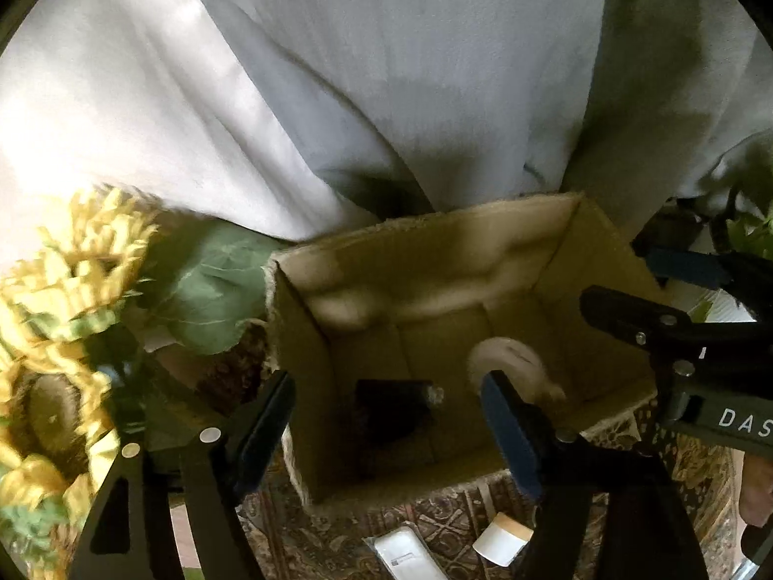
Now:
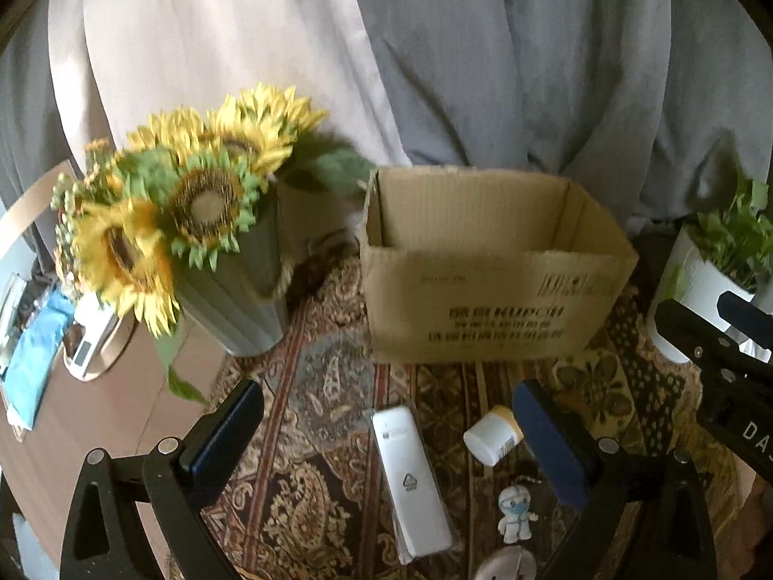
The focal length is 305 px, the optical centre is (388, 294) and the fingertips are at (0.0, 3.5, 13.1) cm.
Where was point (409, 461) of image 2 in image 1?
[425, 578]
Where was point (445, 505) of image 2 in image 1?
out of view
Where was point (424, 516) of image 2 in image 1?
out of view
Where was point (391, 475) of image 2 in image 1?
out of view
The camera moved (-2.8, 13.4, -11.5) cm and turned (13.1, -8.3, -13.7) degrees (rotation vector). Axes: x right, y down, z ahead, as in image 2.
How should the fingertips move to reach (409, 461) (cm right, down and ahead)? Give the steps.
In image 1: (425, 578)
Lens distortion: too large to triangulate
Depth by eye ≈ 22.3 cm
Right of the camera ≈ 1.8 cm
Down from the camera ≈ 13.7 cm
From the fingertips = (right, down, depth) - fingertips = (1.8, 13.7, 22.3) - (0.0, 3.5, 13.1) = (1.8, 10.2, 9.2) cm
Would closing now pinch that exact spot? no
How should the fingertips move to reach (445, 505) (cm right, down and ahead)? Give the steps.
In image 1: out of view, so can't triangulate
Depth by eye ≈ 19.6 cm
Right of the camera ≈ 4.6 cm
Down from the camera ≈ 16.7 cm
From the fingertips = (right, down, depth) - fingertips = (4.6, 16.7, 19.6) - (0.0, 3.5, 13.1) = (4.6, 13.2, 6.5) cm
Would closing now pinch that exact spot? no
